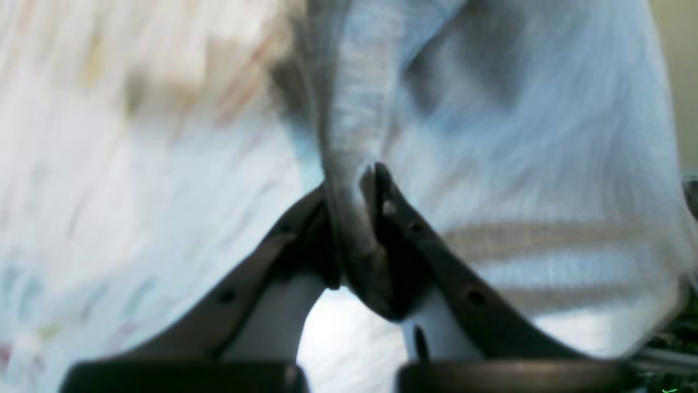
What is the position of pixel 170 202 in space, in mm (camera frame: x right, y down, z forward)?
(-118, 2, 189)

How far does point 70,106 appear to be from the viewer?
167 mm

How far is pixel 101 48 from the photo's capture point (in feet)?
0.569

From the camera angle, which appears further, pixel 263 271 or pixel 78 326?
pixel 78 326

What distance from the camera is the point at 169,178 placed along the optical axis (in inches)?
7.45

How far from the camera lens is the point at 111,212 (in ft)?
0.569

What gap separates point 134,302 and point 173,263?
0.096 ft

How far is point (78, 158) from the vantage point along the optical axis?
168 mm

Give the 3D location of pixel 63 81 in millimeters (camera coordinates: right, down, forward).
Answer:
(-166, -68, 166)

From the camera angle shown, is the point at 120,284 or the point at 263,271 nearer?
the point at 263,271

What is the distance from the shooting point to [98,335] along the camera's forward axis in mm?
166

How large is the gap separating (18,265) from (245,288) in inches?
7.09

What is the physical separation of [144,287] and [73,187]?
7.0 cm

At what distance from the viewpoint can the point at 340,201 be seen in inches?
3.88

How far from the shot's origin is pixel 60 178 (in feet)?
0.540

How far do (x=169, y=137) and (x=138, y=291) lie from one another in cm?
9.6

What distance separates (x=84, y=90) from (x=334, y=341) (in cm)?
24.0

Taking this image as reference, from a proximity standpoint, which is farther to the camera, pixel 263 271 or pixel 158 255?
pixel 158 255

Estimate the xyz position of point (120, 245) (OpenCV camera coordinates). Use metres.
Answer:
(-0.139, 0.027, 0.175)

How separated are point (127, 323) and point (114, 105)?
131 millimetres

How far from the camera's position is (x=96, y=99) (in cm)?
17.3
